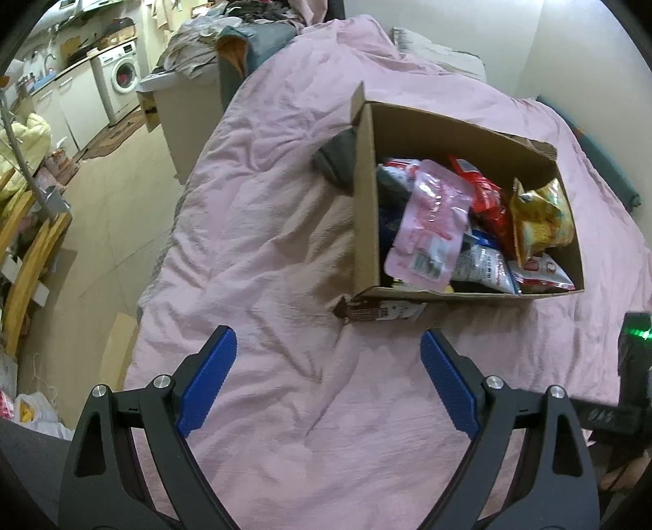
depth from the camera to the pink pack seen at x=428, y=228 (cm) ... 19.8
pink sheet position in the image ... x=286, y=228
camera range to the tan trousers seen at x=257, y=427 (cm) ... not in this picture
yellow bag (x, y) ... x=541, y=215
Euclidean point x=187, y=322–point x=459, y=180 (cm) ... 28.0
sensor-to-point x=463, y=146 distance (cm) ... 24.6
